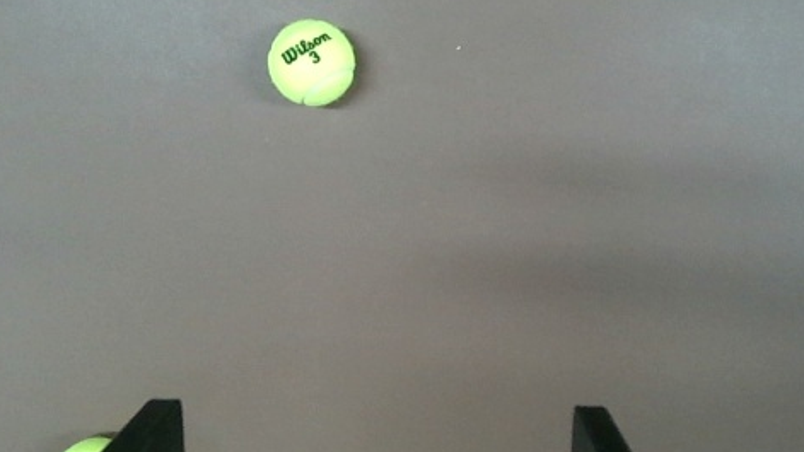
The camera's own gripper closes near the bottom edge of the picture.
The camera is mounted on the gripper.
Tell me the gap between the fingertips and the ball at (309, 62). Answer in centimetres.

38.6

